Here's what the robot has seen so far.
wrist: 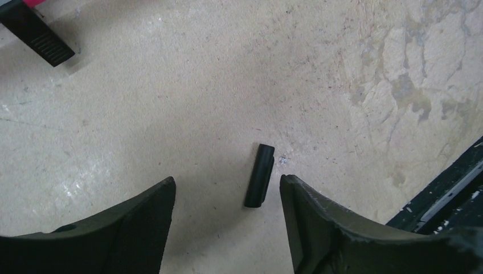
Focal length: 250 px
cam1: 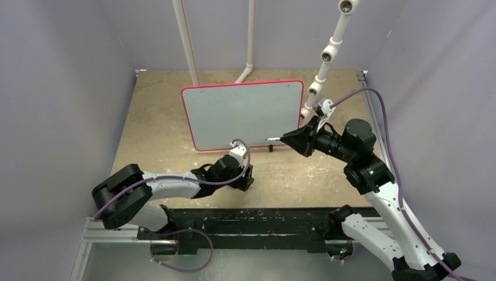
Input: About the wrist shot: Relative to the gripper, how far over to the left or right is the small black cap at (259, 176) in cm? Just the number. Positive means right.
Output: 1.7
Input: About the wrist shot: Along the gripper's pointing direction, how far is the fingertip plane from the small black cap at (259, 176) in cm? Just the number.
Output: 1.0
